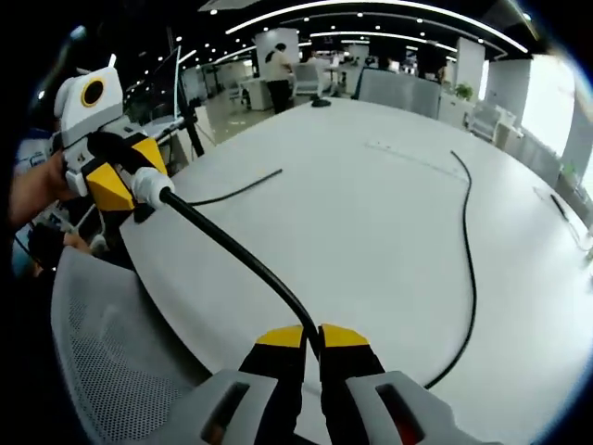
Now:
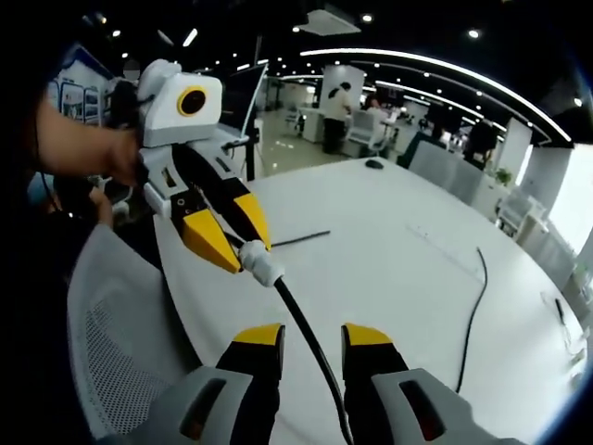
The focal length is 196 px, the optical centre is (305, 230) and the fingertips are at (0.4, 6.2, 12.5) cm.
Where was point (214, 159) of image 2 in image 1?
[122, 129]
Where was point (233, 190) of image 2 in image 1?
[132, 141]
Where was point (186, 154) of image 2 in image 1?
[97, 135]
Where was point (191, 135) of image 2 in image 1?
[100, 120]
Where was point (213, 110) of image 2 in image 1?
[114, 92]
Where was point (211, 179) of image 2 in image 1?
[117, 139]
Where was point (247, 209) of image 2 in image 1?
[144, 150]
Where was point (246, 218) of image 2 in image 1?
[141, 156]
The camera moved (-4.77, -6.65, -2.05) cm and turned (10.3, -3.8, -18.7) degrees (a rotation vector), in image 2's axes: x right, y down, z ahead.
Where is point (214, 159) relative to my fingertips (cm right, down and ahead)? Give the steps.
Match in image 1: (122, 129)
Lens distortion: too large to triangulate
Estimated depth ≈ 14.7 cm
Right of the camera ≈ -7.8 cm
Down from the camera ≈ -6.0 cm
From the fingertips = (right, down, depth) - fingertips = (-7.8, -6.0, 14.7) - (0.4, 6.2, 12.5) = (-8.2, -12.2, 2.2) cm
Between the fingers? no
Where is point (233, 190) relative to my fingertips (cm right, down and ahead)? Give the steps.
Match in image 1: (132, 141)
Lens distortion: too large to triangulate
Estimated depth ≈ 14.0 cm
Right of the camera ≈ -5.5 cm
Down from the camera ≈ -3.0 cm
From the fingertips = (right, down, depth) - fingertips = (-5.5, -3.0, 14.0) - (0.4, 6.2, 12.5) = (-5.9, -9.2, 1.5) cm
Between the fingers? no
